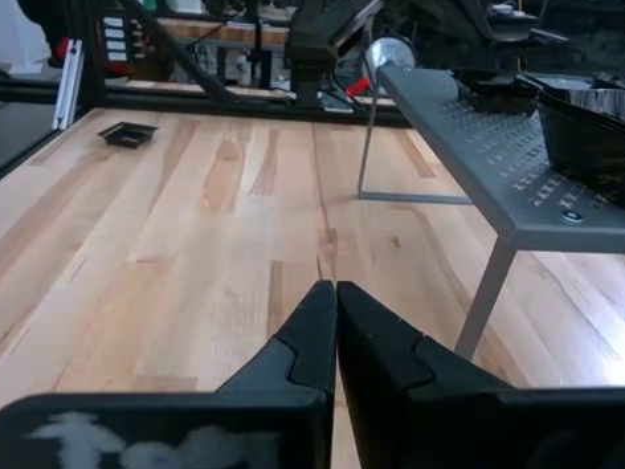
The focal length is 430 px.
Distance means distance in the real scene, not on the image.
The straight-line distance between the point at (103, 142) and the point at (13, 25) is 310.6 cm.
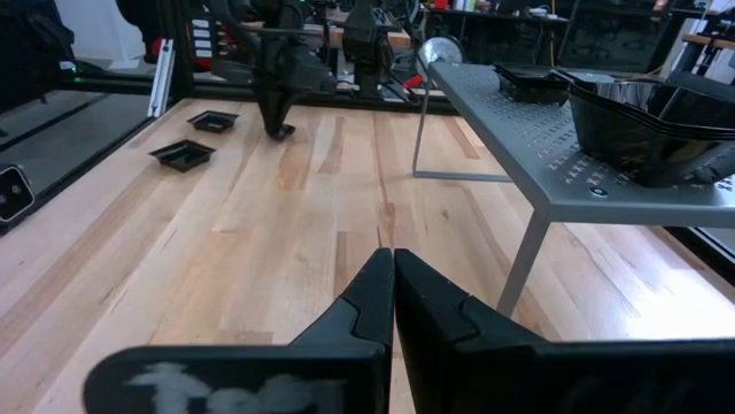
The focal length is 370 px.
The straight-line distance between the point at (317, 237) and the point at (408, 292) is 31.0 cm.
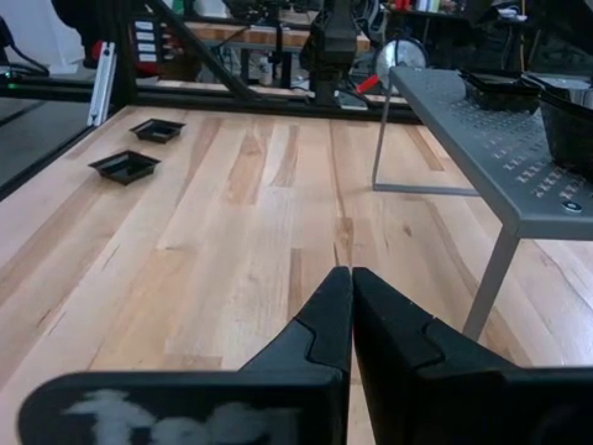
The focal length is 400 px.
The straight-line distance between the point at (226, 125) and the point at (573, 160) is 56.6 cm.
